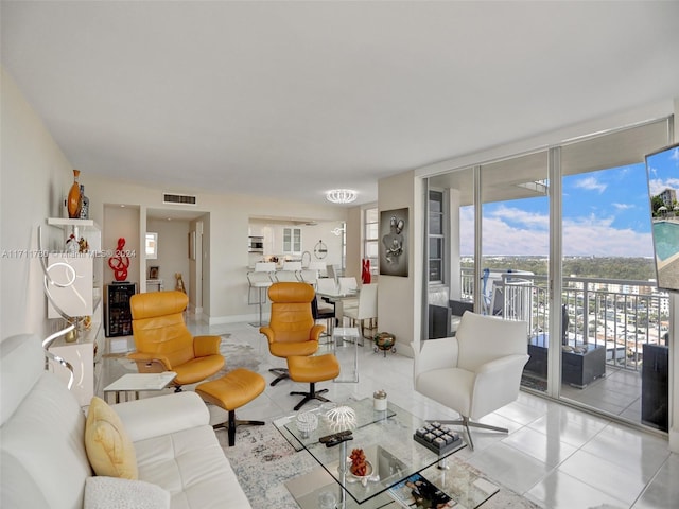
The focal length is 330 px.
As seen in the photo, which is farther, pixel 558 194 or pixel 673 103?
pixel 558 194

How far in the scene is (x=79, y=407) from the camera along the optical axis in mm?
1653

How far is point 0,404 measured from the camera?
1.13 m

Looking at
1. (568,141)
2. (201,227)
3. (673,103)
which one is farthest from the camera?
(201,227)

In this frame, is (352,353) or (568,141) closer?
(568,141)

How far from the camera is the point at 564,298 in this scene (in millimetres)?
3359

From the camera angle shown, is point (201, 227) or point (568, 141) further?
point (201, 227)

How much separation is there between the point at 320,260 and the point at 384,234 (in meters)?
4.75

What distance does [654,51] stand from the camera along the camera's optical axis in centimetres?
194

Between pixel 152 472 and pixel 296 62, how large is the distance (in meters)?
2.35

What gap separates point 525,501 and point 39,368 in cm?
269

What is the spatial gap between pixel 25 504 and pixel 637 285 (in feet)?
13.3

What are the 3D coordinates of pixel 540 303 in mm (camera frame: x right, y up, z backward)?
(2137, -524, -3559)

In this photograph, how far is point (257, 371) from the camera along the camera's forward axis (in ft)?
13.6

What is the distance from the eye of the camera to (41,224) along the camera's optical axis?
2980 mm

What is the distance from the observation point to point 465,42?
1848mm

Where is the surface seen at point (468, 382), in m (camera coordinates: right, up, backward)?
(1.04, -1.03, -2.70)

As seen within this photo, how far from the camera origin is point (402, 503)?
1675 millimetres

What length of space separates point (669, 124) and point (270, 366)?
462 cm

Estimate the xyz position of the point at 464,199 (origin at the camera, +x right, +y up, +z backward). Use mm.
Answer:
(1611, 706, -4328)

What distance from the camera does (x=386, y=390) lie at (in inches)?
142

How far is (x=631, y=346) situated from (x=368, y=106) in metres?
3.25

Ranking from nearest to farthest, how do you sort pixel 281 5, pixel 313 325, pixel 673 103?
pixel 281 5 → pixel 673 103 → pixel 313 325
